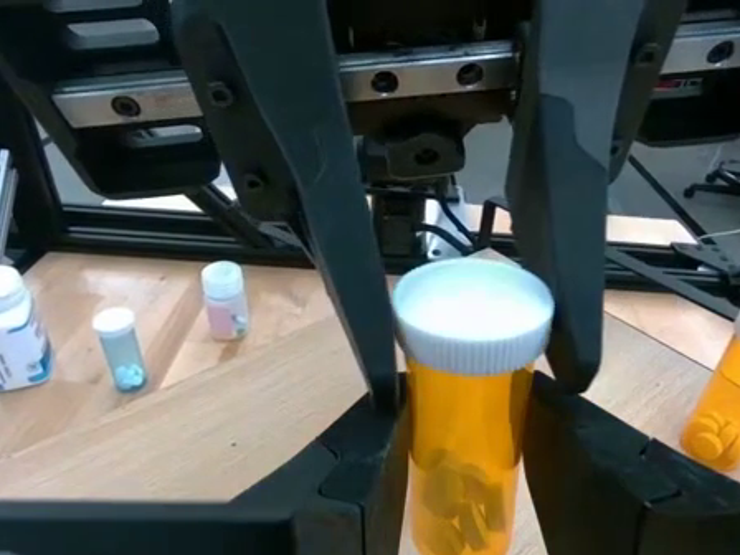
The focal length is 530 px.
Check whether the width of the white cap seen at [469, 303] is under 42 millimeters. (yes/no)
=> yes
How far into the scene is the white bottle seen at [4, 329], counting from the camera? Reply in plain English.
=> Close to 363 millimeters.
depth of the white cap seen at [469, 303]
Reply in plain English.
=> I'd say 86 millimeters.
